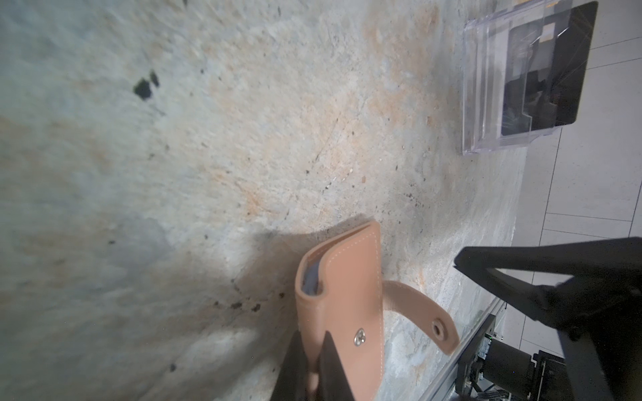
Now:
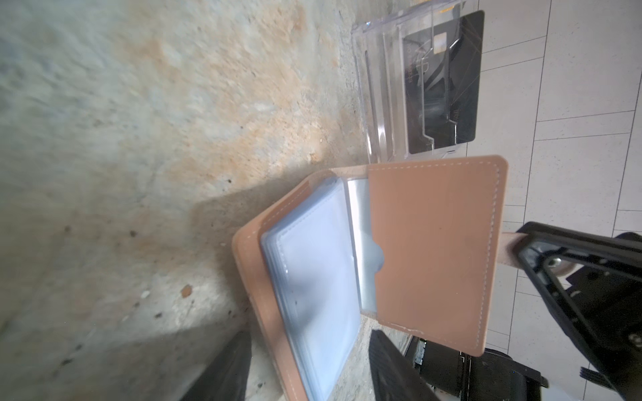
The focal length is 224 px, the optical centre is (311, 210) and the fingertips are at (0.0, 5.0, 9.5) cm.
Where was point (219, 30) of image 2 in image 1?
[398, 23]
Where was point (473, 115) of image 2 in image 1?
[576, 98]
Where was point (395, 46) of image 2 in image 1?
[499, 38]
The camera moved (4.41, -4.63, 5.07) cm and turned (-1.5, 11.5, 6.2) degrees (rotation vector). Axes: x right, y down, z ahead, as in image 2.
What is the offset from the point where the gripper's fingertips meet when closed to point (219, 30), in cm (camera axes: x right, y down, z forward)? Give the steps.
In image 1: (398, 23)
Lens distortion: small
Without the rotation = (398, 23) rotated by (1.5, -11.5, -6.2) degrees = (331, 16)
Parallax in x = 331 - 219 = 112 px
Pixels from centre = 331 - 311 = 20 px
Depth = (focal length * move right - pixels from centre * move ahead) / parallax = (224 * 4.41 - 20 * 5.07) / 112 = (987.84 - 101.4) / 112 = 886.44 / 112 = 7.9 cm
Right of the camera ≈ -3.3 cm
Down from the camera ≈ -6.0 cm
From the fingertips = (right, down, depth) - fingertips = (-3.3, -6.0, 7.9) - (0.0, 5.0, 9.5) = (-3.3, -11.0, -1.6) cm
Between the fingers? no
